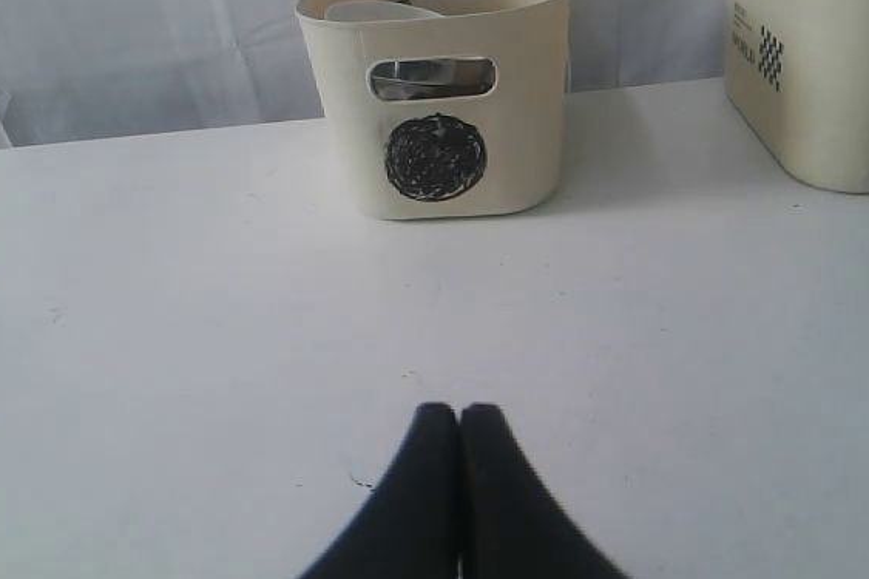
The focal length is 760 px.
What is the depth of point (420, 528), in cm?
8.1
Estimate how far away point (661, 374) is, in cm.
37.7
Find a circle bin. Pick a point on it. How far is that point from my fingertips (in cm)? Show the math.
Where the fingertips would meet: at (458, 458), depth ≈ 12.0 cm
Circle bin: at (431, 152), depth ≈ 49.2 cm
Forward = object depth − fingertip depth = 49.2 − 12.0 = 37.2 cm
Right of the fingertips ≈ -1.2 cm
Down from the fingertips ≈ -9.9 cm
Distance = √(forward² + right² + down²) = √(37.2² + (-1.2)² + (-9.9)²) = 38.5 cm
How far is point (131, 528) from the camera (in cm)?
32.6
